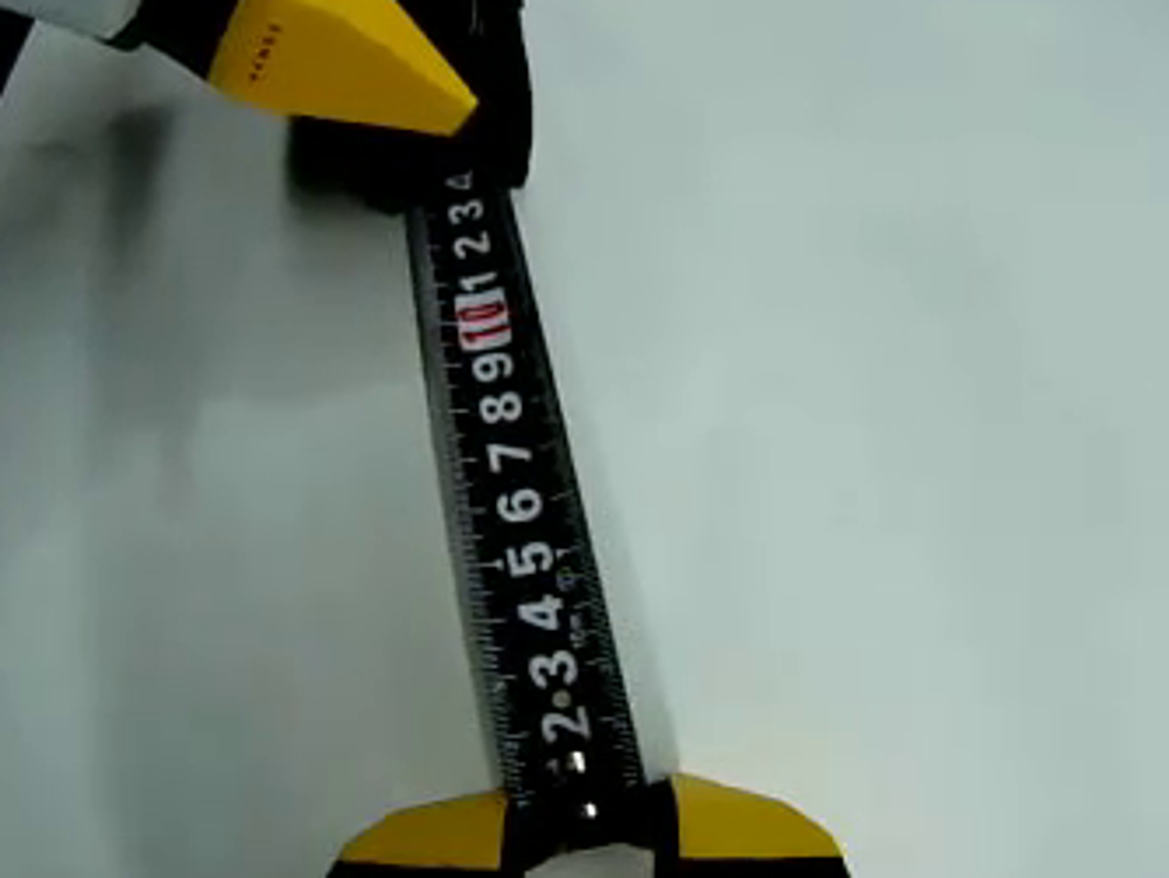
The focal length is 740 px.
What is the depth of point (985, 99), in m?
0.179
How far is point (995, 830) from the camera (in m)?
0.116
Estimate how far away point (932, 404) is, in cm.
14.9
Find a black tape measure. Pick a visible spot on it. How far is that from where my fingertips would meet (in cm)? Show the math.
Where the fingertips would meet: at (608, 758), depth ~ 12.5 cm
Black tape measure: at (537, 627), depth ~ 11.7 cm
Forward = object depth - fingertip depth = 11.7 - 12.5 = -0.8 cm
Right of the fingertips ~ -1.2 cm
Down from the fingertips ~ -2.8 cm
Straight-line distance = sqrt(forward**2 + right**2 + down**2) = sqrt((-0.8)**2 + (-1.2)**2 + (-2.8)**2) = 3.1 cm
